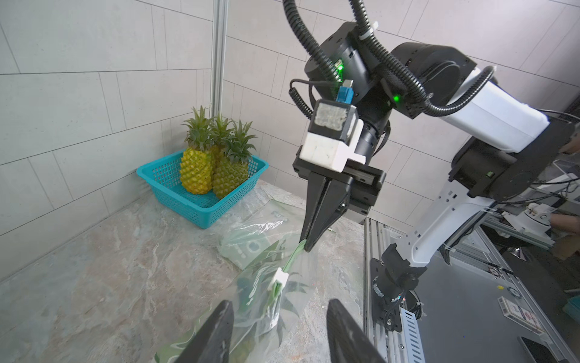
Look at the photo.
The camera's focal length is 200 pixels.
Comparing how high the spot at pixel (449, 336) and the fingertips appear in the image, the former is lower.
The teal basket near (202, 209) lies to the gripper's left.
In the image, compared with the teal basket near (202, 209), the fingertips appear lower.
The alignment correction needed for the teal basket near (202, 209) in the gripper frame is 194 millimeters to the left and 176 millimeters down.
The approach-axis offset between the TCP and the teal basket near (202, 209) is 361 millimeters.
